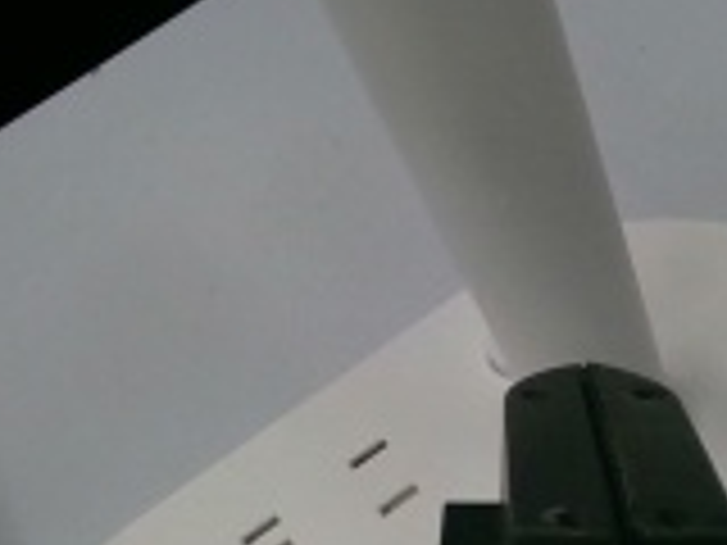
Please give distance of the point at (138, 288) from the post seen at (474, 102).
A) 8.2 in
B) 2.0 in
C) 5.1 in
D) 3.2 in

A

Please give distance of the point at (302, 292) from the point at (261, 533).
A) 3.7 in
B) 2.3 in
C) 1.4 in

A

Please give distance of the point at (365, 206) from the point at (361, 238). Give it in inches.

0.5 in

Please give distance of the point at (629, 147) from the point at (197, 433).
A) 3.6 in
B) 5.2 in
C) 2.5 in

B

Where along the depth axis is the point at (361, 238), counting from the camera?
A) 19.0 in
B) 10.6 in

B

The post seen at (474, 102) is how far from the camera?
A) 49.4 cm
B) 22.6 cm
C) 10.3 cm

C

